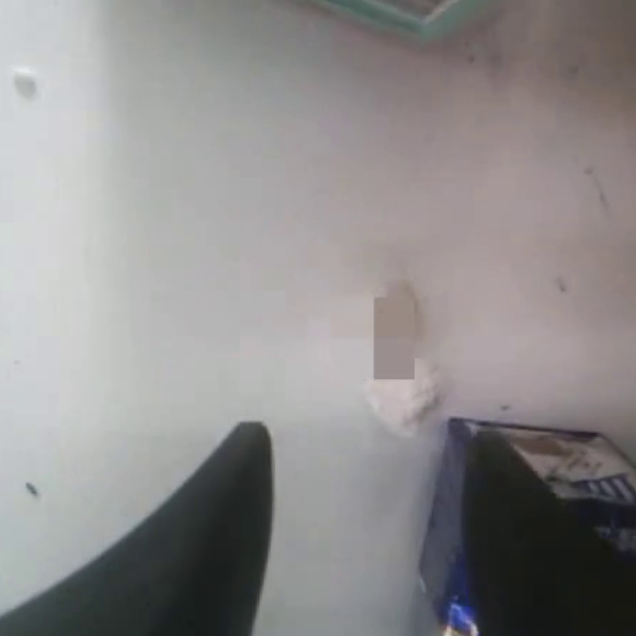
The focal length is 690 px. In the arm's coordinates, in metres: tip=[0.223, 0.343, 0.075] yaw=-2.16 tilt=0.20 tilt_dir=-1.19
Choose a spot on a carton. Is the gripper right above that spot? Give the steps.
Carton: pixel (587, 484)
Where the gripper would land: (340, 382)
Gap right in the picture ~ 0.053 m
Gap up in the picture ~ -0.015 m
Picture right, in the arm's axes = (cos(yaw), sin(yaw)) = (cos(-2.16), sin(-2.16)) = (-0.556, -0.831)
Picture up, in the arm's axes = (-sin(yaw), cos(yaw)) = (0.831, -0.556)
Move = gap right * picture right + gap up * picture up = 0.053 * (-0.556, -0.831) + (-0.015) * (0.831, -0.556) = (-0.042, -0.036) m
New position = tip + move = (0.223, 0.343) + (-0.042, -0.036) = (0.181, 0.307) m
Distance to move = sqrt((-0.042)**2 + (-0.036)**2) = 0.055 m
Lined up (within 0.02 m)? 0.055 >= 0.02, so no
